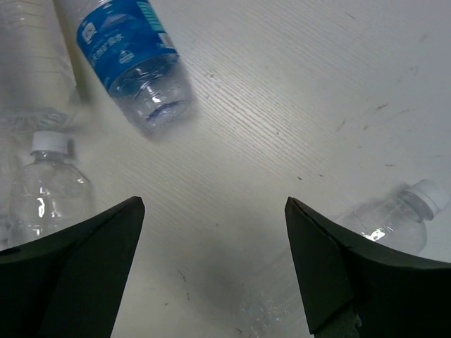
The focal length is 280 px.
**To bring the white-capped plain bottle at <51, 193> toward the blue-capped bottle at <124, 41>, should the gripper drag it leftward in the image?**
No

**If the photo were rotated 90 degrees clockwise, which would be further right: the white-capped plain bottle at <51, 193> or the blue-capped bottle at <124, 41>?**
The blue-capped bottle

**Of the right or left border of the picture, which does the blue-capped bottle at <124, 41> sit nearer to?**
Left

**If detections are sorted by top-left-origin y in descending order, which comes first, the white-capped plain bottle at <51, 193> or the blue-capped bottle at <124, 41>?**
The white-capped plain bottle

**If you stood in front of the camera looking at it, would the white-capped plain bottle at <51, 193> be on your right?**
Yes

